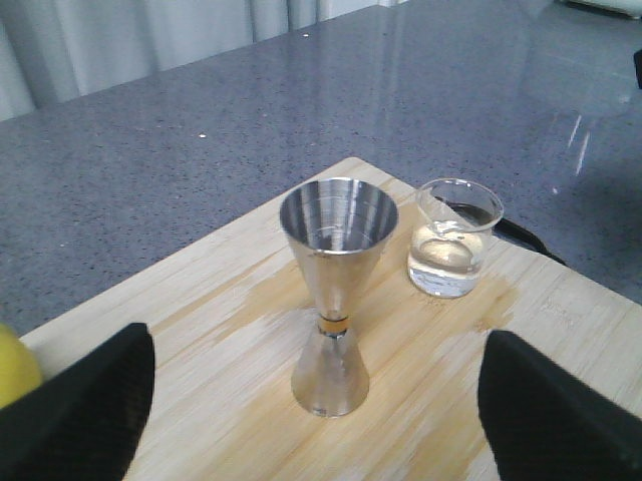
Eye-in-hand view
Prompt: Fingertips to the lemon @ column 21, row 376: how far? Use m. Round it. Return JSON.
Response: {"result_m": 0.17}

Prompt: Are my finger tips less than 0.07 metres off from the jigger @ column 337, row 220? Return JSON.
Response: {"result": false}

